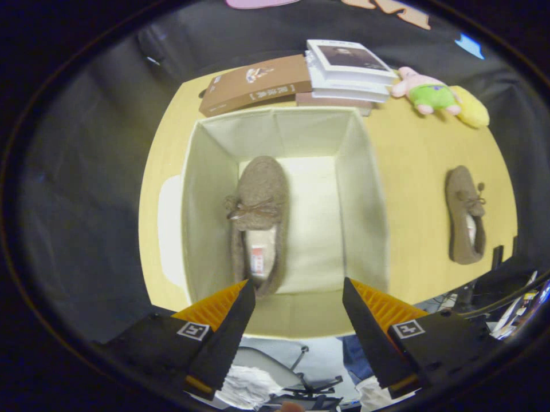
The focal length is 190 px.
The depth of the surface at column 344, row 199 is 11.1 inches.
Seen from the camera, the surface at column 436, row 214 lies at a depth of 11.3 inches.
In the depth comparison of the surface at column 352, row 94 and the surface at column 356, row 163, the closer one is the surface at column 356, row 163.
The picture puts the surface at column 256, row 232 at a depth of 10.6 inches.
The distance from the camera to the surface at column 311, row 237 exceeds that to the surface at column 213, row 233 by 3.0 inches.
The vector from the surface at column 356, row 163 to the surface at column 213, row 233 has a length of 8.0 inches.
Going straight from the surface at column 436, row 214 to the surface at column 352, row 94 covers 13.5 inches.
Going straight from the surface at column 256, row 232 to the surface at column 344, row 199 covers 5.8 inches.
